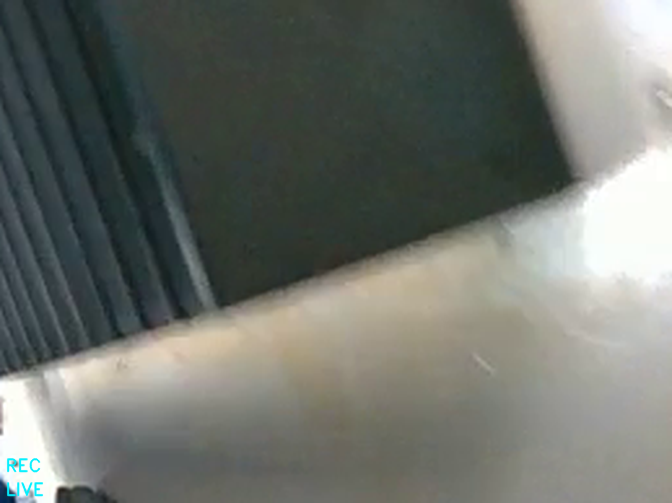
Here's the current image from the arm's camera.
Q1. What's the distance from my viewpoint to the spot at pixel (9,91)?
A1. Approximately 7.1 cm.

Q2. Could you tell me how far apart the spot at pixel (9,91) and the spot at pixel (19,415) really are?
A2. roughly 8.9 cm

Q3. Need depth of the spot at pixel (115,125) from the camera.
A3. Roughly 6.3 cm.

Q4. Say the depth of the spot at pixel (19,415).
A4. The spot at pixel (19,415) sits about 15.1 cm away.

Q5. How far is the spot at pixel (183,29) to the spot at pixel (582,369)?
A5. I get 3.6 cm.

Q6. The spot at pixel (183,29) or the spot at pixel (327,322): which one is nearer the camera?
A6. Should be the spot at pixel (183,29).

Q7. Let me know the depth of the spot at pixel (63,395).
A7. It's 14.0 cm away.

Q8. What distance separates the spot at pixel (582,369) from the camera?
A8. 8.0 cm from the camera.

